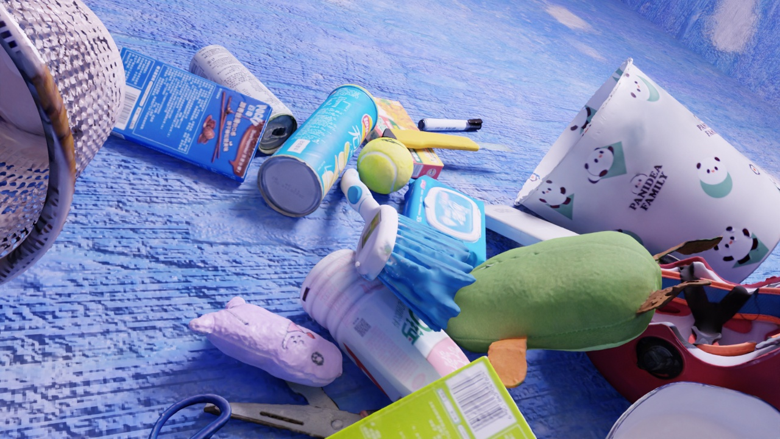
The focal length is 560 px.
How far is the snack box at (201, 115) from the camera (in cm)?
56.6
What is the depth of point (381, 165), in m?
0.619
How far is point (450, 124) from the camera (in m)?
0.856
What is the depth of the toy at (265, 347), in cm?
41.2
